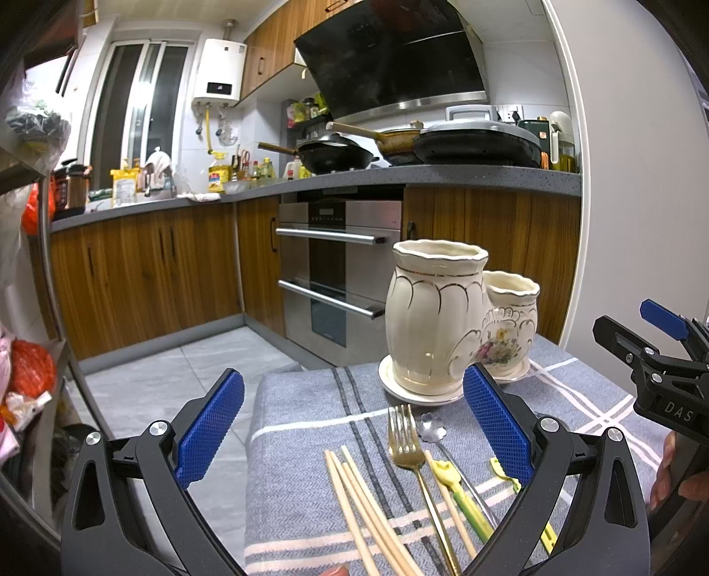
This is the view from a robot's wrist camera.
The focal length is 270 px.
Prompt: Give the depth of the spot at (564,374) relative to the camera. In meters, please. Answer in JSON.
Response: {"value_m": 0.275}

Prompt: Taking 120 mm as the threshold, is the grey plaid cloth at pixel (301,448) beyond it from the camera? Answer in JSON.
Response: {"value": true}

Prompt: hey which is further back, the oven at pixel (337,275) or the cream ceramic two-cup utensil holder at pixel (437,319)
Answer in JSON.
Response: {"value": "oven"}

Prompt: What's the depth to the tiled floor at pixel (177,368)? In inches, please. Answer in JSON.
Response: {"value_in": 43.4}

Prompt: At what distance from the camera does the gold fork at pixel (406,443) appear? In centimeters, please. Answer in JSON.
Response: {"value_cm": 20.6}

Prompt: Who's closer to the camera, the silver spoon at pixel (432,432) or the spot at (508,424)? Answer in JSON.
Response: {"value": "spot at (508,424)"}

